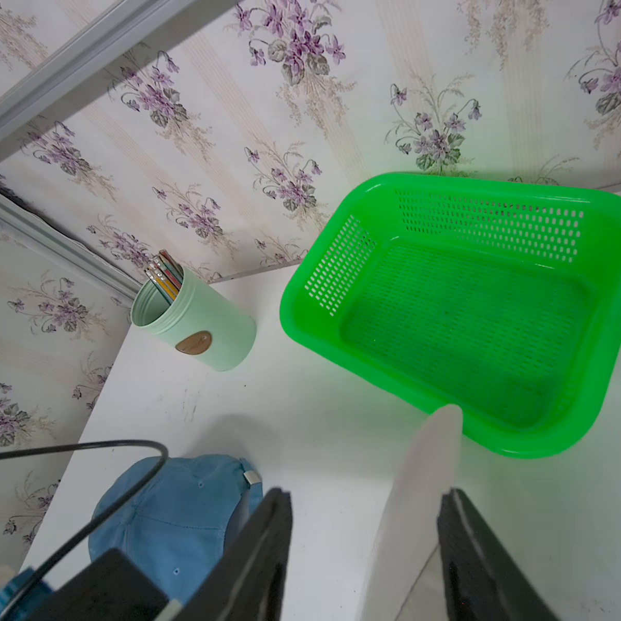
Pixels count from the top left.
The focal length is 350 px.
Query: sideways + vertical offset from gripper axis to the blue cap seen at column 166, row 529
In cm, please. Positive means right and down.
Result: (-21.1, 28.2)
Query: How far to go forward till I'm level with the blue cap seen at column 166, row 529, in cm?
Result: 17.5
